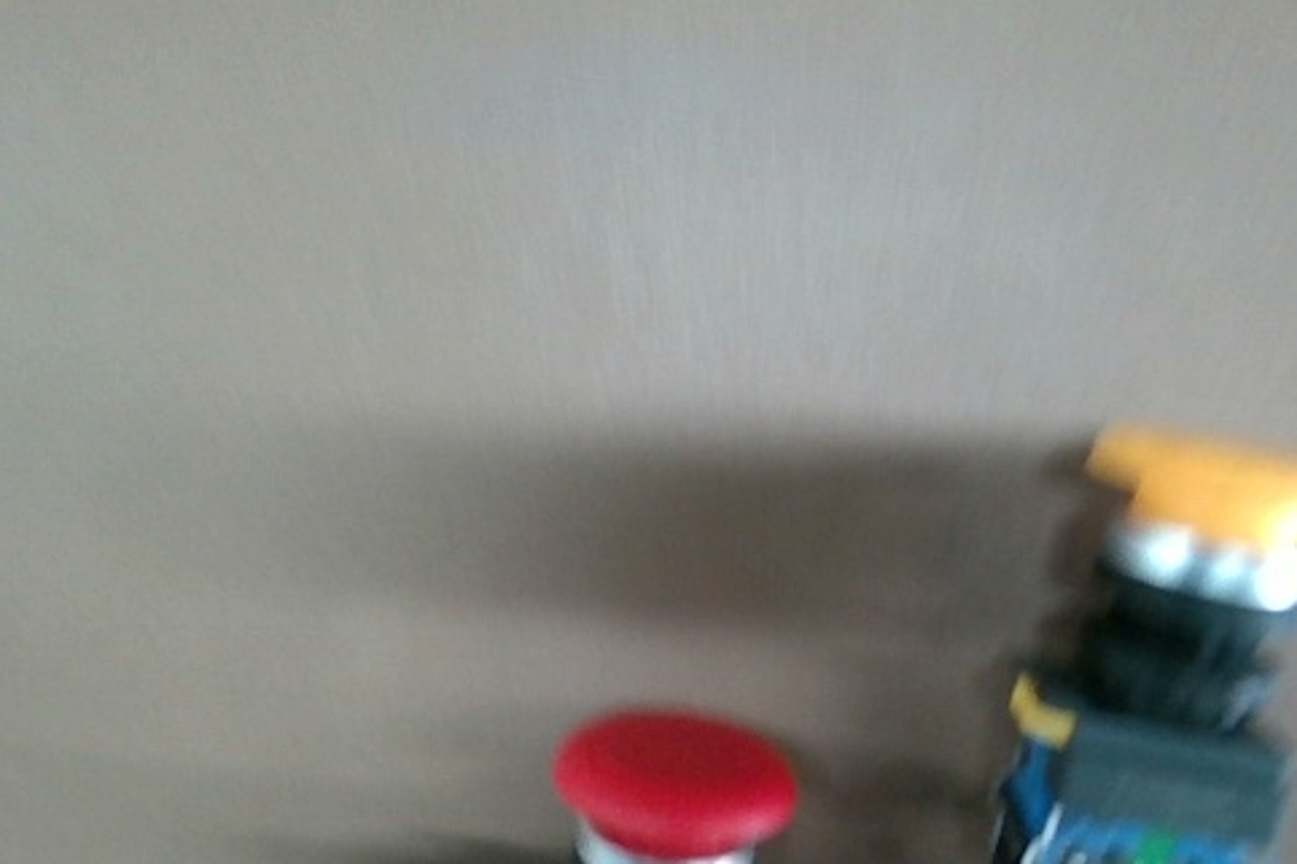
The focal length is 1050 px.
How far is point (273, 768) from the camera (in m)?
0.191
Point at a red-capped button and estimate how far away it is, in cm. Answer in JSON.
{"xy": [674, 784], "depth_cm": 16.1}
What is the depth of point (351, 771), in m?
0.190
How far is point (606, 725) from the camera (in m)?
0.178
